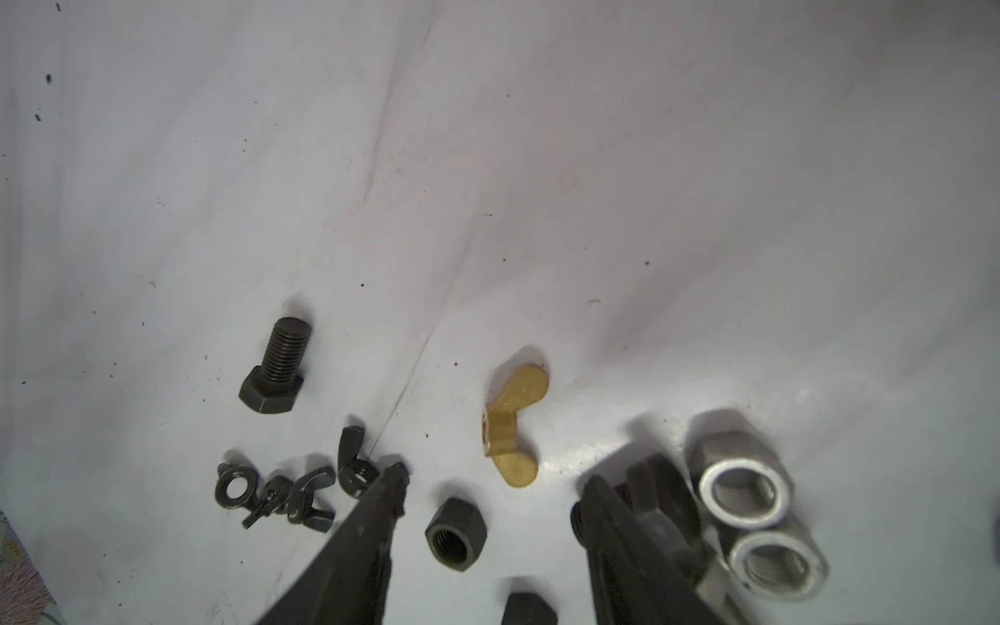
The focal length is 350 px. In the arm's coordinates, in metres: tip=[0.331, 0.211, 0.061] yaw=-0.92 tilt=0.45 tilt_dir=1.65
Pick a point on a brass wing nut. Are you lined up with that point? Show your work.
Brass wing nut: pixel (525, 387)
Spot straight below the gripper: (522, 420)
Gap right in the image ≈ -0.001 m
Gap up in the image ≈ 0.011 m
Image right, in the arm's axes = (cos(yaw), sin(yaw)) = (cos(-0.92), sin(-0.92)) = (0.606, -0.796)
Image up, in the arm's axes = (-sin(yaw), cos(yaw)) = (0.796, 0.606)
Move = gap right × image right + gap up × image up = -0.001 × (0.606, -0.796) + 0.011 × (0.796, 0.606) = (0.008, 0.007) m
Goal = tip + move = (0.331, 0.211) + (0.008, 0.007) = (0.339, 0.218) m
Distance to move = √(0.008² + 0.007²) = 0.011 m
Lined up (within 0.02 m)? 0.011 < 0.02, so yes
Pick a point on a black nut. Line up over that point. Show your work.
Black nut: pixel (456, 530)
Spot straight below the gripper: (522, 420)
Gap right in the image ≈ -0.026 m
Gap up in the image ≈ -0.053 m
Image right, in the arm's axes = (cos(yaw), sin(yaw)) = (cos(-0.92), sin(-0.92)) = (0.606, -0.796)
Image up, in the arm's axes = (-sin(yaw), cos(yaw)) = (0.796, 0.606)
Move = gap right × image right + gap up × image up = -0.026 × (0.606, -0.796) + (-0.053) × (0.796, 0.606) = (-0.058, -0.011) m
Goal = tip + move = (0.331, 0.211) + (-0.058, -0.011) = (0.273, 0.200) m
Distance to move = √((-0.058)² + (-0.011)²) = 0.059 m
Lined up to begin with (within 0.02 m)? 0.059 ≥ 0.02, so no
